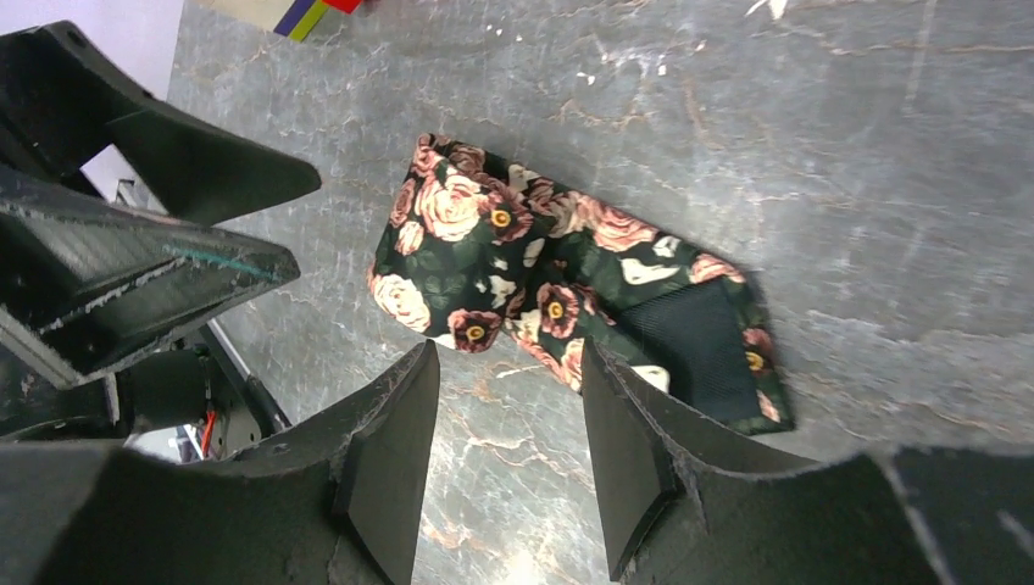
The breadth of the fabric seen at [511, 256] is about 7.4 centimeters.
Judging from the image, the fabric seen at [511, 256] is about 15.5 centimeters long.
